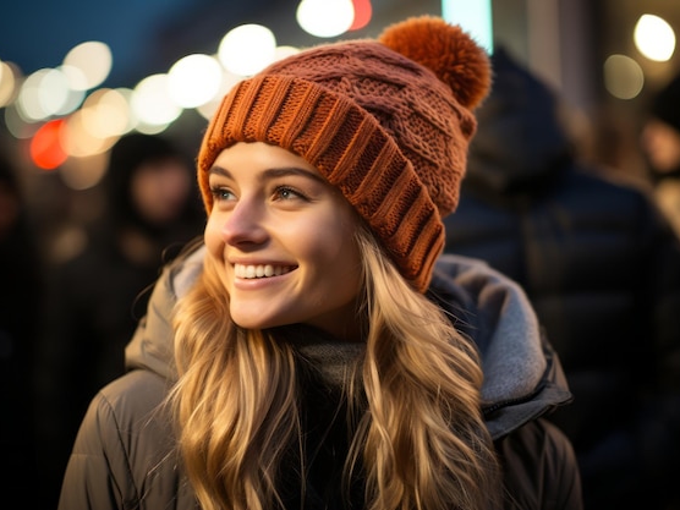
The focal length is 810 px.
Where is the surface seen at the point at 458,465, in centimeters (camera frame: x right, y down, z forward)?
(26, 47, 181)

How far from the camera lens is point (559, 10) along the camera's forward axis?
19.8 ft

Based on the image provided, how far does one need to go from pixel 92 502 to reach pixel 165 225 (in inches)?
95.7

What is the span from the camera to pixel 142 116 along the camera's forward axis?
17.7 m

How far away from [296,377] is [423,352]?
0.97ft

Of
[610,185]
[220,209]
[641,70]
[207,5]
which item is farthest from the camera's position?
[207,5]

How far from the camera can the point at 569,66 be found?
6.17 m

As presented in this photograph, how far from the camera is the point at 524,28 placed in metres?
5.30

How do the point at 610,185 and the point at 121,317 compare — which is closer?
the point at 610,185

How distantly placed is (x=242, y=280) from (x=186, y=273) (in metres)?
0.32

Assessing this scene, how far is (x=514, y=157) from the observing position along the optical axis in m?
2.86

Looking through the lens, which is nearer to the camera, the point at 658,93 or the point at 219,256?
the point at 219,256

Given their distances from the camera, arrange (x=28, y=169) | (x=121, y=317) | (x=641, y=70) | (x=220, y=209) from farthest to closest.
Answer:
(x=28, y=169), (x=641, y=70), (x=121, y=317), (x=220, y=209)

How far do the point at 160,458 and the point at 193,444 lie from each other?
11 centimetres

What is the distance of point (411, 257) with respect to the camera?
6.21 ft

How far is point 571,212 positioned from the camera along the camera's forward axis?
2840mm

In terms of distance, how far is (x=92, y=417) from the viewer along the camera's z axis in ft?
5.82

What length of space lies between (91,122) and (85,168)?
649 centimetres

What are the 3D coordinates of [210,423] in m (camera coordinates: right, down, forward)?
(-0.27, 0.36, 1.74)

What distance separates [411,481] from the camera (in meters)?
1.75

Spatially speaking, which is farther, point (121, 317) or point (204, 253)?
point (121, 317)

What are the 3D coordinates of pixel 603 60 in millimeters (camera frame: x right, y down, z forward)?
(2129, -1571, 6551)

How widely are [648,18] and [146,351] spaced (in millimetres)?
5450
